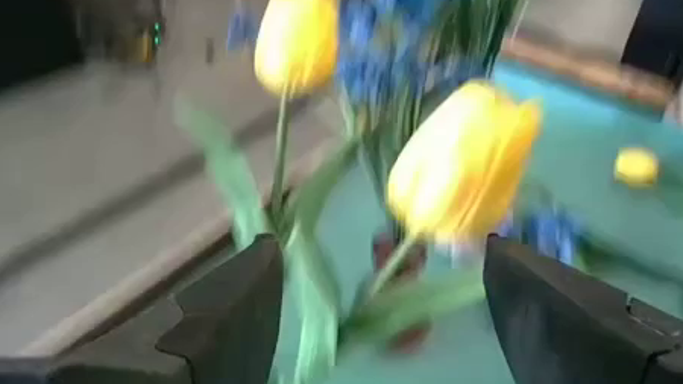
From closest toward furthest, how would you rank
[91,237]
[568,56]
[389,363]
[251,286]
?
1. [251,286]
2. [389,363]
3. [568,56]
4. [91,237]

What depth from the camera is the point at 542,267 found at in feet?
0.29

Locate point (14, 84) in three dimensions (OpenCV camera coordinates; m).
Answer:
(-1.571, -0.518, 2.317)

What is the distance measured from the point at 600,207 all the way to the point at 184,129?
190.8 cm

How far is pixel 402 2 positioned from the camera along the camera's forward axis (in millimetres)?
334

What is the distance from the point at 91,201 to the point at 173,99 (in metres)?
0.73

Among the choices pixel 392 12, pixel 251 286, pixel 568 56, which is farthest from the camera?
pixel 568 56

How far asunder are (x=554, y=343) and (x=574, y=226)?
371mm

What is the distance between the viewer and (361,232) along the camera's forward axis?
0.53m

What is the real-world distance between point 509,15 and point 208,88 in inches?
84.84

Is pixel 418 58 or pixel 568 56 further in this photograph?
pixel 568 56

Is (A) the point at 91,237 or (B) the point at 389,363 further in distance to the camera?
(A) the point at 91,237

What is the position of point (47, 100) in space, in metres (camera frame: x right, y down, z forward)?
(-1.409, -0.437, 2.323)

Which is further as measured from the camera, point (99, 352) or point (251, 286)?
point (251, 286)

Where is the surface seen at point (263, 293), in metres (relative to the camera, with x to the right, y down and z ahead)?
(-0.014, 0.018, 0.088)

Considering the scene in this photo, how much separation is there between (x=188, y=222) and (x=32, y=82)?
1337 mm

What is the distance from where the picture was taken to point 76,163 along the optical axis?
197.3 cm

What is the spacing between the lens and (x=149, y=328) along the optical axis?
0.07 metres

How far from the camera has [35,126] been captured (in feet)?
7.09

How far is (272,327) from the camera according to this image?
0.314 feet

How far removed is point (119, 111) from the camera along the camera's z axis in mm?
2267

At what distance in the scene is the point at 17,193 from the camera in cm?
183.3

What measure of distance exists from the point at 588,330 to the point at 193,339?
2.14 inches
